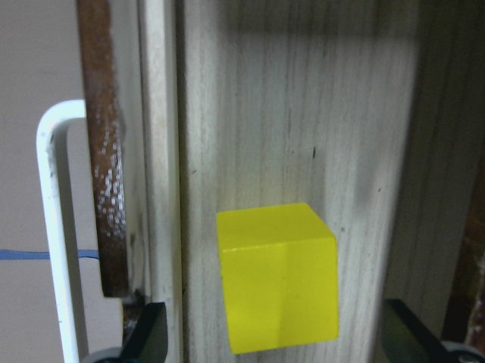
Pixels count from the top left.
left or right of the gripper, the white bar handle?
1) left 2) right
1

My hand camera: how far up or down to the white bar handle from my aim?
1) 8.5 cm down 2) 8.5 cm up
2

